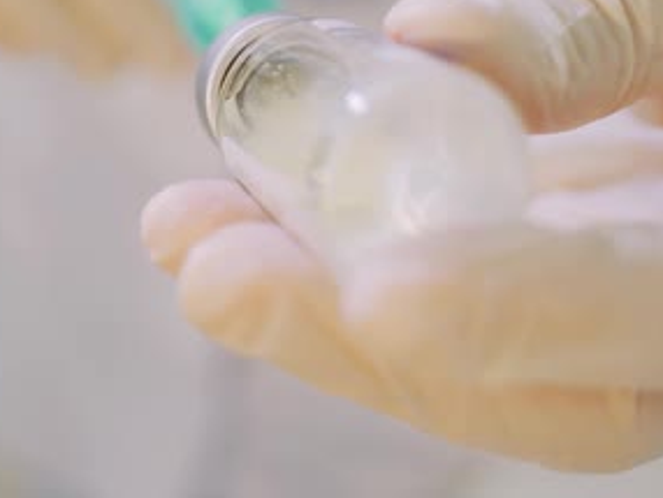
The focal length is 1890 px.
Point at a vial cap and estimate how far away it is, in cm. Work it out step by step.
Location: (228, 61)
Opposite edges: (198, 112), (267, 12)
Size in pixels = √((267 - 198)² + (112 - 12)²) = 121 px
Actual size ≈ 1.8 cm
Depth = focal length · actual size / size in pixels = 1890 · 1.8 / 121 = 28.1 cm
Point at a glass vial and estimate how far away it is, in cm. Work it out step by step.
Location: (360, 135)
Opposite edges: (198, 79), (529, 191)
Size in pixels = √((529 - 198)² + (191 - 79)²) = 349 px
Actual size ≈ 4.9 cm
Depth = focal length · actual size / size in pixels = 1890 · 4.9 / 349 = 26.5 cm
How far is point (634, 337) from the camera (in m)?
0.27
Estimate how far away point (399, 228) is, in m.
0.26
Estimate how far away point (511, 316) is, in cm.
26.0
